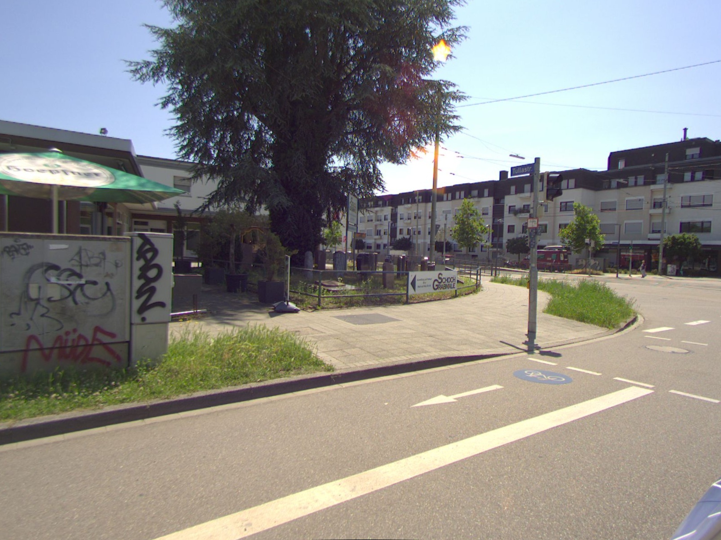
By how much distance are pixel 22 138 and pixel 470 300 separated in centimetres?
1210

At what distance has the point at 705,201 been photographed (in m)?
48.1

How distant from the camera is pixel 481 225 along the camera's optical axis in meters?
61.9

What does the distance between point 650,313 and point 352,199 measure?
12237mm

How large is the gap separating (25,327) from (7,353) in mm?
269

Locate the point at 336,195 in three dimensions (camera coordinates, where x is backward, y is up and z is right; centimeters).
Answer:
(-2011, 322, -107)

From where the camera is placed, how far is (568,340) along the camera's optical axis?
8672mm

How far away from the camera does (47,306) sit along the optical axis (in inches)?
181

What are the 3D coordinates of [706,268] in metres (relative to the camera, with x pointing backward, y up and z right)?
(-48.46, 0.15, 38.03)

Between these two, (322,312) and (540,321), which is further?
(540,321)

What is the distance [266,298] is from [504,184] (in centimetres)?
6196

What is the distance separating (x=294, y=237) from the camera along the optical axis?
20.2 metres

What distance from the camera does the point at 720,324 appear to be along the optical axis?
11.6m

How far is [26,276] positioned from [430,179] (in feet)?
81.0

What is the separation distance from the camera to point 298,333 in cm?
669

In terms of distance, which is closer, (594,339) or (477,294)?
(594,339)

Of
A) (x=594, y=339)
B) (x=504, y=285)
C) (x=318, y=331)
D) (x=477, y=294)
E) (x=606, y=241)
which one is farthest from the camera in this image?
(x=606, y=241)

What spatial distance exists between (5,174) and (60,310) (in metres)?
4.06

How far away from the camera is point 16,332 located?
14.6ft

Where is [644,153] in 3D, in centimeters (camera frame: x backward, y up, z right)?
(-5590, 1426, 3600)

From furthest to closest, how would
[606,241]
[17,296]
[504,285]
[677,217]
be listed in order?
1. [606,241]
2. [677,217]
3. [504,285]
4. [17,296]

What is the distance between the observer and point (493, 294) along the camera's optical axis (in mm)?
15463

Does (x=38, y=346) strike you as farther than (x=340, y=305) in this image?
No
